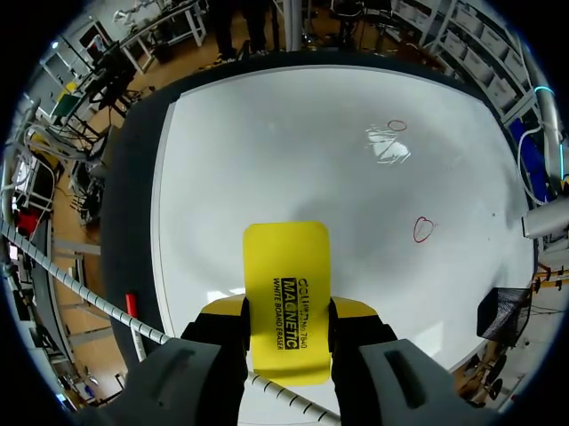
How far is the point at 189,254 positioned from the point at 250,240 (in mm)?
141

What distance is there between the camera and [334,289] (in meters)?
0.18

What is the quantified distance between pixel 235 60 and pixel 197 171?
28.1cm

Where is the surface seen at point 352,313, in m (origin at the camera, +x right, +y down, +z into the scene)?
(0.030, 0.046, 0.078)

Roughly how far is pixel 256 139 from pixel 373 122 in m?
0.17

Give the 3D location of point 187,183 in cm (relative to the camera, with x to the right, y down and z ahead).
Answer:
(-13.4, -4.5, 21.7)

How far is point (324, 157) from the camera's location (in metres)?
0.21

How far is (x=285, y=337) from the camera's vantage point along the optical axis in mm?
87

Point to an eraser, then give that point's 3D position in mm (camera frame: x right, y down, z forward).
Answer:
(286, 293), at (-1, 40, 93)

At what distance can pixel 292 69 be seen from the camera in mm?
257

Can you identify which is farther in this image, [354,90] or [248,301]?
[354,90]

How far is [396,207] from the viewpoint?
0.20m

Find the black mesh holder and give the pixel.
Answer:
(498,315)

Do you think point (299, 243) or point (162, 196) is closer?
point (299, 243)

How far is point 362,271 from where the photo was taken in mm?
186

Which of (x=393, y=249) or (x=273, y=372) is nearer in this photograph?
(x=273, y=372)

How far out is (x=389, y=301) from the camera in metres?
0.18

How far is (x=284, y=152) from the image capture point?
0.22 metres

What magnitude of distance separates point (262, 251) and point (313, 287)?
0.03 metres
